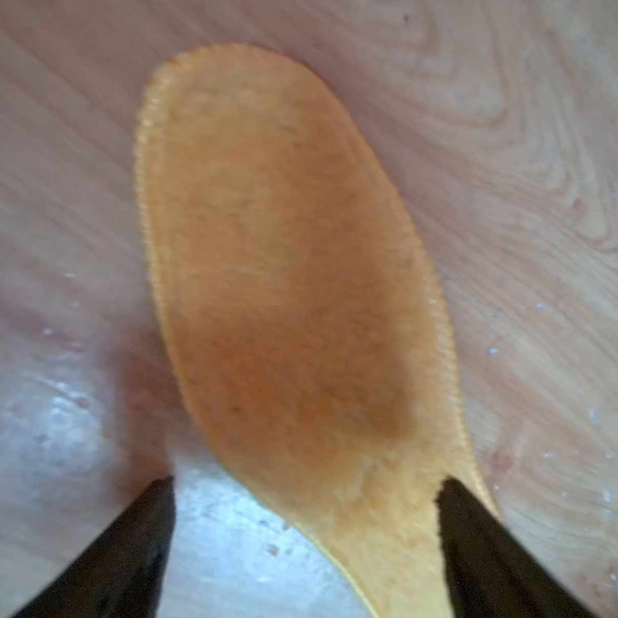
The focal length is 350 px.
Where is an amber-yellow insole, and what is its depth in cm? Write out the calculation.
Pixel: (303, 318)
Edge pixels: (177, 378), (441, 295)
Apparent size = √((441 − 177)² + (378 − 295)²) = 277 px
Real size ≈ 8.2 cm
Distance = focal length × real size ÷ apparent size = 350 × 8.2 ÷ 277 = 10.4 cm
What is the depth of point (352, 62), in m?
0.097
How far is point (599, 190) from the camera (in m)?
0.128
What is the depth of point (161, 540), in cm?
8.9
